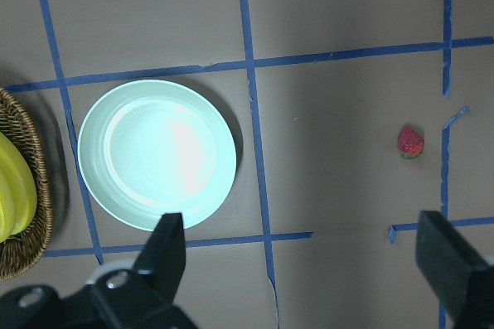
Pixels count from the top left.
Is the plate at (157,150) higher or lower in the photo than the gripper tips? The plate at (157,150) is higher in the photo.
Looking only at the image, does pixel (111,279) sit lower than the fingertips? Yes.
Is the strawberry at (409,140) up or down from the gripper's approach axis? You'd move down.
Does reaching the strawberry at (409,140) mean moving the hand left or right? Right, judging by the image.
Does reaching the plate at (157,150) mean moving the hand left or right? Left, judging by the image.
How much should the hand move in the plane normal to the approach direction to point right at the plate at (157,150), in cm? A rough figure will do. Shift 16 cm left and 6 cm down.
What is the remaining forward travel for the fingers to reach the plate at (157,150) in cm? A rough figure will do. 33 cm more.
